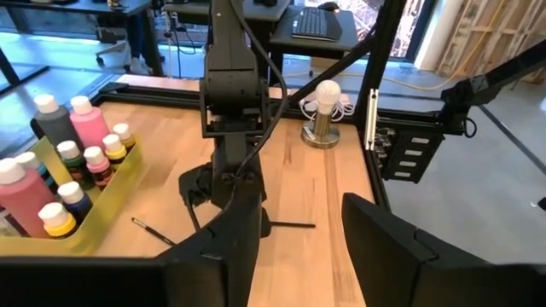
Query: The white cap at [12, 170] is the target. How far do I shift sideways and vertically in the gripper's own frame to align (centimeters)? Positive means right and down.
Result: (-34.9, 8.2)
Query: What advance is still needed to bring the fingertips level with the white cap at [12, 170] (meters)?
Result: 0.226
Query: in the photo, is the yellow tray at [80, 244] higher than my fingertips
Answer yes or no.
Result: no
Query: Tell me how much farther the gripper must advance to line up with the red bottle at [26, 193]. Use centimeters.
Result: 22.4
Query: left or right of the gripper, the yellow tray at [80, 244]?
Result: left
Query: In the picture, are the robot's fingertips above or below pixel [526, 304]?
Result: above
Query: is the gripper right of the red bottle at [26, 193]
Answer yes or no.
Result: yes
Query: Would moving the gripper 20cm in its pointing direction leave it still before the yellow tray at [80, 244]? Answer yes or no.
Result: yes
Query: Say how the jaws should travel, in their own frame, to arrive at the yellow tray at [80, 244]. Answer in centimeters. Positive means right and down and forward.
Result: (-29.8, 20.4, 23.7)
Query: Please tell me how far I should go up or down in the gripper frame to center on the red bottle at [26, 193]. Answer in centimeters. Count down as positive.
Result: 11.3
